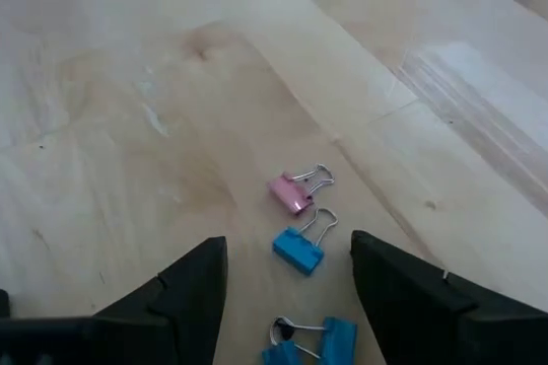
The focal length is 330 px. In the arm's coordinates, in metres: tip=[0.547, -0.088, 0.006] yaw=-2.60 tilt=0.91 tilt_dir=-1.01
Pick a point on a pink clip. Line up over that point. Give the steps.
Pink clip: at (292, 194)
Going straight down, the gripper lands at: (286, 245)
Error right in the picture ≈ 0.003 m
Error up in the picture ≈ 0.021 m
Picture right, in the arm's axes = (cos(yaw), sin(yaw)) = (cos(-2.60), sin(-2.60)) = (-0.857, -0.516)
Picture up, in the arm's axes = (-sin(yaw), cos(yaw)) = (0.516, -0.857)
Move = error right × picture right + error up × picture up = 0.003 × (-0.857, -0.516) + 0.021 × (0.516, -0.857) = (0.008, -0.020) m
Target = tip + move = (0.547, -0.088) + (0.008, -0.020) = (0.555, -0.108) m
Length of the move = √(0.008² + (-0.020)²) = 0.022 m
Lined up to begin with (within 0.02 m)? 0.022 ≥ 0.02, so no
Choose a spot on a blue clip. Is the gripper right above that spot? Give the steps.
Blue clip: at (338, 340)
Going straight down, the gripper lands at: (286, 245)
Error right in the picture ≈ 0.014 m
Error up in the picture ≈ -0.028 m
Picture right, in the arm's axes = (cos(yaw), sin(yaw)) = (cos(-2.60), sin(-2.60)) = (-0.857, -0.516)
Picture up, in the arm's axes = (-sin(yaw), cos(yaw)) = (0.516, -0.857)
Move = error right × picture right + error up × picture up = 0.014 × (-0.857, -0.516) + (-0.028) × (0.516, -0.857) = (-0.026, 0.017) m
Target = tip + move = (0.547, -0.088) + (-0.026, 0.017) = (0.521, -0.071) m
Length of the move = √((-0.026)² + 0.017²) = 0.031 m
Lined up (within 0.02 m)? 0.031 ≥ 0.02, so no
